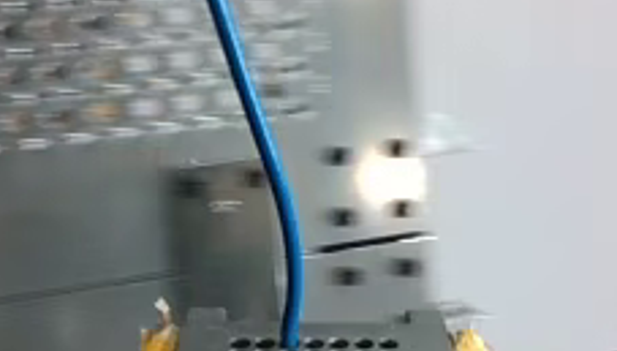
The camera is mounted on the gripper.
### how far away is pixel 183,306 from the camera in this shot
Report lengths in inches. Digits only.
15.2

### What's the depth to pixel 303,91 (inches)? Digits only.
15.7

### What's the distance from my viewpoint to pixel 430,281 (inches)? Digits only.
16.2

